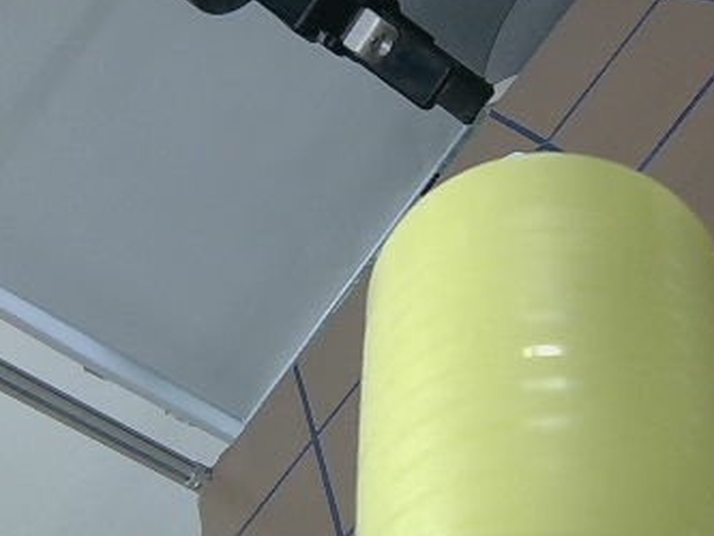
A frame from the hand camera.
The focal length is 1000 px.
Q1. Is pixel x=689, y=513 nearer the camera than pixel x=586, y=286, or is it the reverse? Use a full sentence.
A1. Of pixel x=689, y=513 and pixel x=586, y=286, the lower depth value goes to pixel x=689, y=513.

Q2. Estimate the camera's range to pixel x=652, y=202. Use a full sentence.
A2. Looking through the camera, pixel x=652, y=202 is about 165 mm away.

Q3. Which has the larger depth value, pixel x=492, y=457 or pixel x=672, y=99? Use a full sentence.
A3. Of the pair pixel x=492, y=457 and pixel x=672, y=99, the one farther out is pixel x=672, y=99.

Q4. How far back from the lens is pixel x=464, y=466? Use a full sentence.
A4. From where the picture was taken, pixel x=464, y=466 is about 135 mm away.

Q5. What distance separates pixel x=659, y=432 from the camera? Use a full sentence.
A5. In this image, the depth of pixel x=659, y=432 is roughly 135 mm.

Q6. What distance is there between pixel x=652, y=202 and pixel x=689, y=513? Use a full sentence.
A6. In the real scene, pixel x=652, y=202 and pixel x=689, y=513 are separated by 58 mm, point to point.

